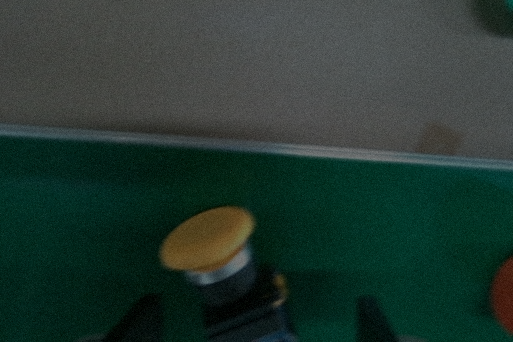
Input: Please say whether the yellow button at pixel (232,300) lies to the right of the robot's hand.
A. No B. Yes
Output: A
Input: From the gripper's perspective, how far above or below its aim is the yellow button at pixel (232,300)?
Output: Up by 0.5 cm.
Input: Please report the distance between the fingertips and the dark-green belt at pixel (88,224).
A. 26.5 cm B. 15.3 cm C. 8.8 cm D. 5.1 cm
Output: C
